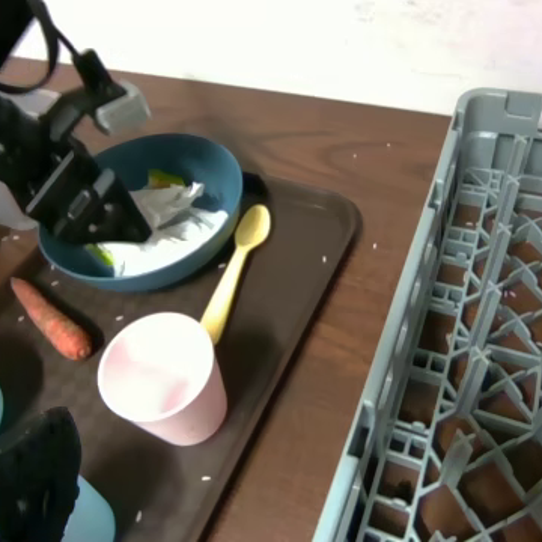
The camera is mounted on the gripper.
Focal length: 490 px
Query: Would you disagree or agree with calling it a mistake to say the carrot at (59, 328) is right of the gripper from the camera's view?
Result: agree
Query: A tray lid slides in from the camera's right side. Which is hidden last: the carrot at (59, 328) or the yellow spoon at (252, 231)?
Result: the carrot
Query: Is the yellow spoon at (252, 231) in the direction the gripper goes when it moves left in the camera image?
Result: yes
Query: Sorting detections by x ascending, would the brown tray at (145, 473) come after or before an object sitting exactly at the image centre?
Result: before
